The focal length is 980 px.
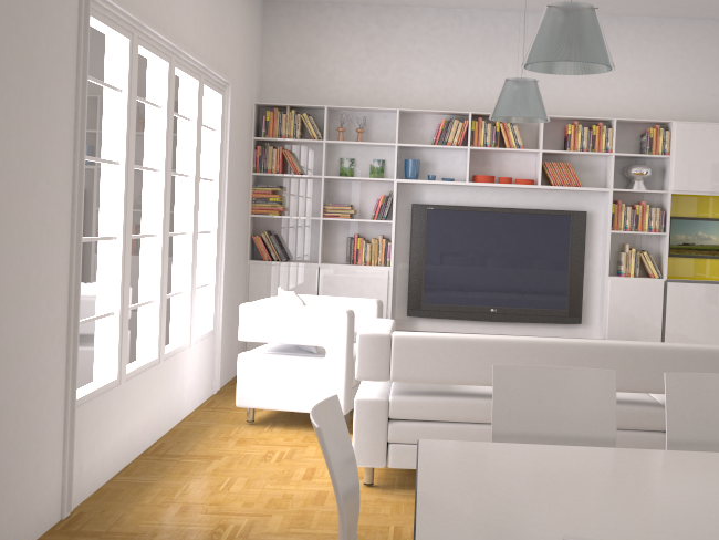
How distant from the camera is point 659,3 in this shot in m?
8.60

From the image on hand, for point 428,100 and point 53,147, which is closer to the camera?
point 53,147

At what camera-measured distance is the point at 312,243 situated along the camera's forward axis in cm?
942

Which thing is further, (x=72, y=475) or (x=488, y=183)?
(x=488, y=183)

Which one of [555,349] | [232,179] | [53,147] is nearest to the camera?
[53,147]

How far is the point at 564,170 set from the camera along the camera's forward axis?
8.98 metres

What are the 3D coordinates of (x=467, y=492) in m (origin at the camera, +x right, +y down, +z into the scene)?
(0.30, 0.62, 2.73)

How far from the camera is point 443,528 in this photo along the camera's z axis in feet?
7.91

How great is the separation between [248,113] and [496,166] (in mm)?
2370

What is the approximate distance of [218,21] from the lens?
747cm

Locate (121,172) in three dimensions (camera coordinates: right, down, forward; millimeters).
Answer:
(-1291, -533, 5409)

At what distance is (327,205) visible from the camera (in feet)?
30.0

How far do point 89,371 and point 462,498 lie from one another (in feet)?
9.75

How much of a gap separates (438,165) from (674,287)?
247cm

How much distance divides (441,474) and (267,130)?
261 inches

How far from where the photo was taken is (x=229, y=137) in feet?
26.6

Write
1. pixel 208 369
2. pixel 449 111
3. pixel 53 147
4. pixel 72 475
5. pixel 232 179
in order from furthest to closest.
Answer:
pixel 449 111 > pixel 232 179 > pixel 208 369 > pixel 72 475 > pixel 53 147

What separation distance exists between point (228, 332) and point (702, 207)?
4573 mm

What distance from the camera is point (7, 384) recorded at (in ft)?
13.2

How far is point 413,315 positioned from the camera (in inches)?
367

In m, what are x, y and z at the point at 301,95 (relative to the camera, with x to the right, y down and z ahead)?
(-0.56, -1.68, 9.44)

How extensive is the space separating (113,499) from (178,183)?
2.42 m

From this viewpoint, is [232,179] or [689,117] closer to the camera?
[232,179]
